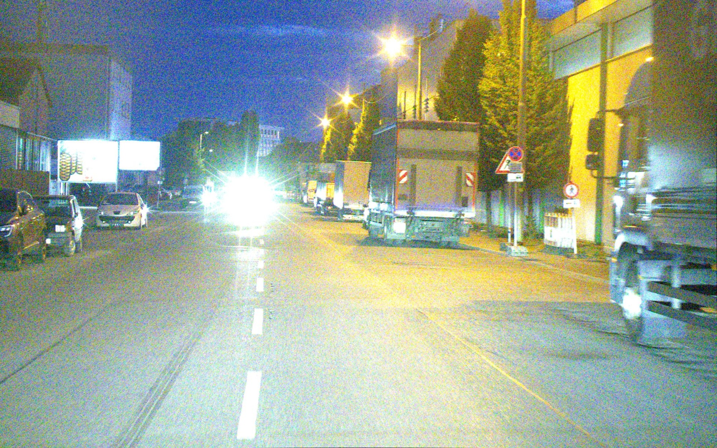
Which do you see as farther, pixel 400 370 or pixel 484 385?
pixel 400 370

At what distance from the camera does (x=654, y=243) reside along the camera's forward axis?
13340 millimetres

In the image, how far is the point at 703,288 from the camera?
12741 millimetres

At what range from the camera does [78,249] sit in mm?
29451

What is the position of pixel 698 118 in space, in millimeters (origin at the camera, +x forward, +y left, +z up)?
(11829, -3166, 926)

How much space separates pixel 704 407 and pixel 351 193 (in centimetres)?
6098

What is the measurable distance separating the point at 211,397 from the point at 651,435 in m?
3.28

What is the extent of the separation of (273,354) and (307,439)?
166 inches

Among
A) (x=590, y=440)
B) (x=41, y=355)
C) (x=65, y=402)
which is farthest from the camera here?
(x=41, y=355)

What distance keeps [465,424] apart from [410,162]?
30.4 meters

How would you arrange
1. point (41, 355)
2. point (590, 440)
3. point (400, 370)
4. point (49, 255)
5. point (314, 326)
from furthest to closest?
point (49, 255) > point (314, 326) > point (41, 355) > point (400, 370) > point (590, 440)

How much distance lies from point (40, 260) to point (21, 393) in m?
17.1

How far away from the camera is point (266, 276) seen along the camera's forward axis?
74.1ft

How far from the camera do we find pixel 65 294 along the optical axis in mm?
18475

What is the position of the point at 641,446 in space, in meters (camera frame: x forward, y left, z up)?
(8.02, -1.79, -1.42)

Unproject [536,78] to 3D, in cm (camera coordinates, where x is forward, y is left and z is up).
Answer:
(4008, -565, 437)

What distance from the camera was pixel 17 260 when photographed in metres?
23.7

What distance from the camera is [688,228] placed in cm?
1198

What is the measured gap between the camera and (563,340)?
44.9ft

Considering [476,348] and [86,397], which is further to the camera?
[476,348]

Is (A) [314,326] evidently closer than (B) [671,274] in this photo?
No

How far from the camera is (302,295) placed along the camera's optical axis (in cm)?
1863

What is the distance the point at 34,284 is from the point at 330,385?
11042mm
